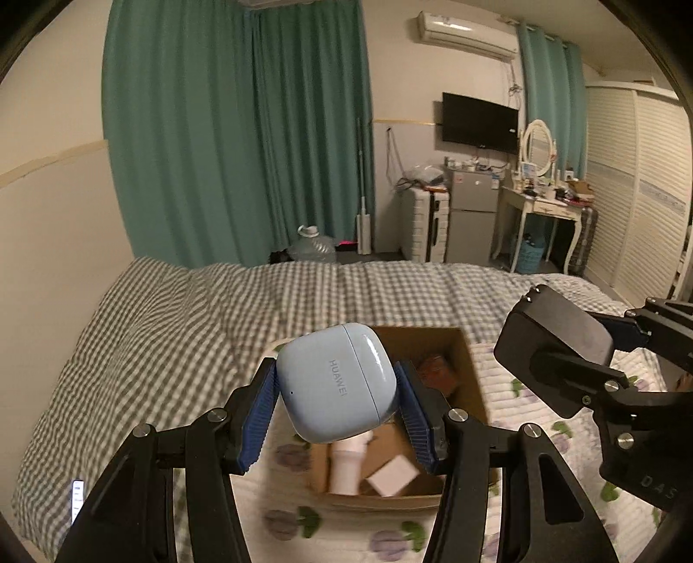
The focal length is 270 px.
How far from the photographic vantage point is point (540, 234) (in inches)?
76.18

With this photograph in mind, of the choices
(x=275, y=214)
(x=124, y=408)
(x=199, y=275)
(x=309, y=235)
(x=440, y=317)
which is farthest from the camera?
(x=275, y=214)

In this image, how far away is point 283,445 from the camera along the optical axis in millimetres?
314

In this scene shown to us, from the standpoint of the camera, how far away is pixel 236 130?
4.666ft

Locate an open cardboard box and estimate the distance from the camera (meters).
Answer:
(470, 377), 0.287 meters

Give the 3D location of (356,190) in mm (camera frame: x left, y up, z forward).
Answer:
(-171, 898, 2127)

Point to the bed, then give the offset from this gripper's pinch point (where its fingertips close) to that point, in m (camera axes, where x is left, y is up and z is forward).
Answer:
(173, 329), offset (0.300, -0.026, 0.297)

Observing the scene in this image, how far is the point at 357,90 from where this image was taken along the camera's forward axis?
65.14 inches

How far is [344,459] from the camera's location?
27.4 centimetres

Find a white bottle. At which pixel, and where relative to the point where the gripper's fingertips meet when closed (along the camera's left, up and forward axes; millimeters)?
[347,470], offset (-13, -169, 135)

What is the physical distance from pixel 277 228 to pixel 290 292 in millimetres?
1848

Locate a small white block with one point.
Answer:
(392, 477)

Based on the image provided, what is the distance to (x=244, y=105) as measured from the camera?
1511mm

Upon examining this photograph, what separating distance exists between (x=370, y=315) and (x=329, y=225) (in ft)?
6.285

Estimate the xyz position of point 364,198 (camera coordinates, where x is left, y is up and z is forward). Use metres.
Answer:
(-0.238, 0.836, 2.159)

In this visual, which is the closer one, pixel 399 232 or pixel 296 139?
pixel 296 139

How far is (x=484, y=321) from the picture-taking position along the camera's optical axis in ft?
1.502

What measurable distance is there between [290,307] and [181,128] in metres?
1.098

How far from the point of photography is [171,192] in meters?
0.949

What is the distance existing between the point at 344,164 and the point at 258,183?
2.364 ft

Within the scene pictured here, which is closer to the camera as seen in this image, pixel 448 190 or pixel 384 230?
pixel 448 190
